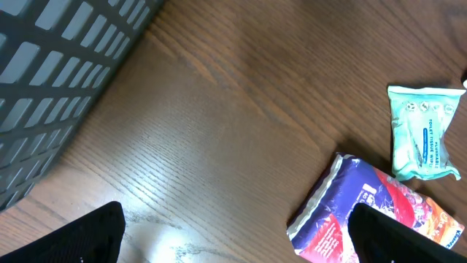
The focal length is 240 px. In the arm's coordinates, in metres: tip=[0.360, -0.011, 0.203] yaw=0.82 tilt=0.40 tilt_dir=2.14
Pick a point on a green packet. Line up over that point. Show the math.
Green packet: pixel (424, 107)
Going straight down, the gripper lands at: (217, 146)
Offset right in the image ~ 0.255 m
Offset up in the image ~ 0.053 m
Image right, in the arm's axes = (cos(yaw), sin(yaw)) = (cos(0.82), sin(0.82)) = (0.682, 0.731)
Image up, in the arm's axes = (-sin(yaw), cos(yaw)) = (-0.731, 0.682)
Move = offset right * image right + offset up * image up = 0.255 * (0.682, 0.731) + 0.053 * (-0.731, 0.682) = (0.135, 0.223) m
Goal = tip + move = (0.360, -0.011) + (0.135, 0.223) = (0.495, 0.212) m
Length of the move = sqrt(0.135**2 + 0.223**2) = 0.261 m
Lined up before moving (within 0.02 m)? 0.261 >= 0.02, so no
